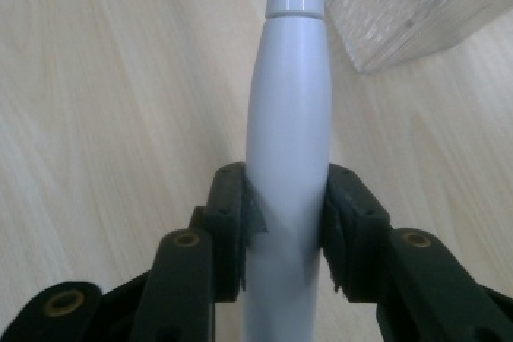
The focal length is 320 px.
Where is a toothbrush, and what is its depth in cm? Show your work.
Pixel: (288, 133)
Opposite edges: (246, 164), (328, 169)
Size in pixels = √((328 − 246)² + (169 − 164)²) = 82 px
Physical size ≈ 2.3 cm
Depth = focal length × physical size / size in pixels = 320 × 2.3 / 82 = 9.0 cm
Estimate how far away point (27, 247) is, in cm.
15.5
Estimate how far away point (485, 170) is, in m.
0.187
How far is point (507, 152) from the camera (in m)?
0.190
